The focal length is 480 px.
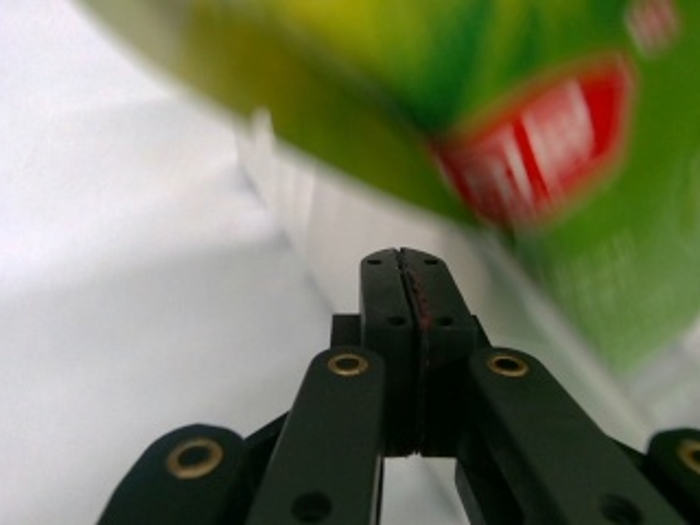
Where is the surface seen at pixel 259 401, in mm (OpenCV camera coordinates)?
(-30, 46, 157)

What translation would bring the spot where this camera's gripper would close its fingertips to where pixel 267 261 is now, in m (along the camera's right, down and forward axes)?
(-0.044, -0.007, 0.083)

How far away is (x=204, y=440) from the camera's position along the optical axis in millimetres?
59

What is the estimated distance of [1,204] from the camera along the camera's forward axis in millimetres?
191

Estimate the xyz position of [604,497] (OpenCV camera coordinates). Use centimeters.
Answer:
(2.6, 2.4, 4.8)

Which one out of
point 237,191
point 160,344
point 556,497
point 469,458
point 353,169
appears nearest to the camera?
point 556,497

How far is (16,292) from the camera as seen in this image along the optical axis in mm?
168

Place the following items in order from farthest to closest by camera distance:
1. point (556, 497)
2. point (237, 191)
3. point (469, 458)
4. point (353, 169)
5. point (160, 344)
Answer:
1. point (237, 191)
2. point (160, 344)
3. point (353, 169)
4. point (469, 458)
5. point (556, 497)

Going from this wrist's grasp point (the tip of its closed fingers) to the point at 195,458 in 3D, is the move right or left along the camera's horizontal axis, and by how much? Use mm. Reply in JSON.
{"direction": "left", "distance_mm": 29}

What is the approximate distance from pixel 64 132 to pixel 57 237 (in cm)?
6.9

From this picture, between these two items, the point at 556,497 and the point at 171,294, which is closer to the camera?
the point at 556,497

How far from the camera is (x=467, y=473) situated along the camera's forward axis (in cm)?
7.3

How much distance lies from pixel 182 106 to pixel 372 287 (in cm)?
20.8

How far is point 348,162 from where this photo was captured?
0.102m

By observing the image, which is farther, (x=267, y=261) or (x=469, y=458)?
(x=267, y=261)

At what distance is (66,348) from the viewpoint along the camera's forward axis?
0.158m

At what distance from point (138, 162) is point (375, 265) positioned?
0.168 m

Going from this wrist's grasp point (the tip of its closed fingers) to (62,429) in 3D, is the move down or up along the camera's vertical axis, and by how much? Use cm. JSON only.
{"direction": "down", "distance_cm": 4.4}

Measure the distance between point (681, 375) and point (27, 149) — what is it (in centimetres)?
31.4

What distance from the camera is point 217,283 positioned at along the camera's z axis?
0.184 metres

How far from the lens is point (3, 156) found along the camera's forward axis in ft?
0.684

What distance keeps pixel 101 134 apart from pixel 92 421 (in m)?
0.144

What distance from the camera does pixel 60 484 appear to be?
0.133 m

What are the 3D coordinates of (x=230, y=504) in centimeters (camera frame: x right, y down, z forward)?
(-1.3, 2.7, 5.2)

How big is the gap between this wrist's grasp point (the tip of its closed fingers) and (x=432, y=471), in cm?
7.2

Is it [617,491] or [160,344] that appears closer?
[617,491]

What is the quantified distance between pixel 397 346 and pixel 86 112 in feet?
0.755
